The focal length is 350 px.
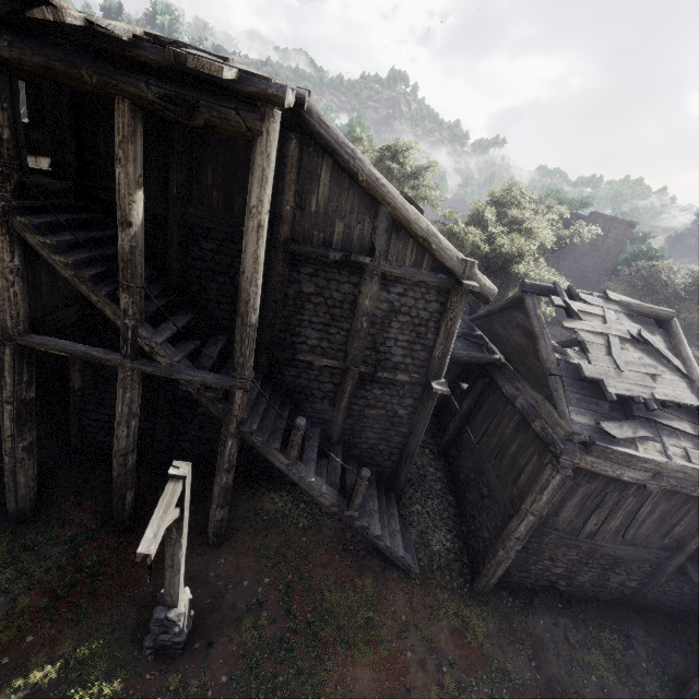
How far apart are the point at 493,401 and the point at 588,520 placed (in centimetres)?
430

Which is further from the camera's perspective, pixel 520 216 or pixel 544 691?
pixel 520 216

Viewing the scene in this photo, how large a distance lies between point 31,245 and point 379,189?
7.05m

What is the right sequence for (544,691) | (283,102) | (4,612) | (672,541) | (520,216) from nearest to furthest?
1. (283,102)
2. (4,612)
3. (544,691)
4. (672,541)
5. (520,216)

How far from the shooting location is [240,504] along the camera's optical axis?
1070 centimetres

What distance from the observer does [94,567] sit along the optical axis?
8.24m

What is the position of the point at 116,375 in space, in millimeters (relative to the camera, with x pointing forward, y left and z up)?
(9898, 6604, -727)

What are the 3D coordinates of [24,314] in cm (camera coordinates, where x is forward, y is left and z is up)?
(706, 656, 72)

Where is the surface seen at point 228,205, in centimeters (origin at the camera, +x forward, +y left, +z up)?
(831, 287, 342)

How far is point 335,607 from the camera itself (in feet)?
29.5

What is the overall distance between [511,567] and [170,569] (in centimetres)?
914

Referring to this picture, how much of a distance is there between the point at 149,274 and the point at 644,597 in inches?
661

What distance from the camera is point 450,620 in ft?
30.3

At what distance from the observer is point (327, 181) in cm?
816

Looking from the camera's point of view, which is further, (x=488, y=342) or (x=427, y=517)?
(x=488, y=342)

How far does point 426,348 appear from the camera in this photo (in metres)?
9.90

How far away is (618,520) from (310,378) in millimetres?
9340

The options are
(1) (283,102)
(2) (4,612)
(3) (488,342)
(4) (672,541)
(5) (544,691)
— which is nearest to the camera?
(1) (283,102)

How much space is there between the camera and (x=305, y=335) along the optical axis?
380 inches

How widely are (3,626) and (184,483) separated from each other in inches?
217

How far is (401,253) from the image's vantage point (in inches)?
351

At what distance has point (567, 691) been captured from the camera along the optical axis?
28.2 ft

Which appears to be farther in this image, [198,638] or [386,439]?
[386,439]
